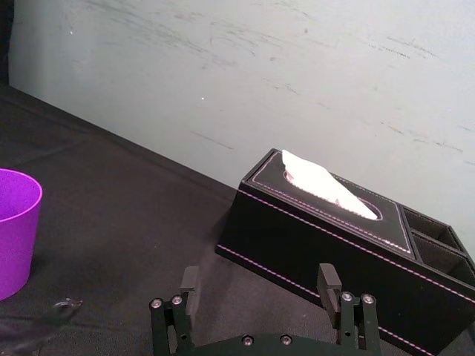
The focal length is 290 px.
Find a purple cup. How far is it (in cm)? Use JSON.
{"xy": [13, 230], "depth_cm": 17.9}
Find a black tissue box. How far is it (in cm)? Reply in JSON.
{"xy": [333, 223], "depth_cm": 26.6}
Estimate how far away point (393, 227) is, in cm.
30.1
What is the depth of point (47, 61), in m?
0.802
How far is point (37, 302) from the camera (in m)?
0.217
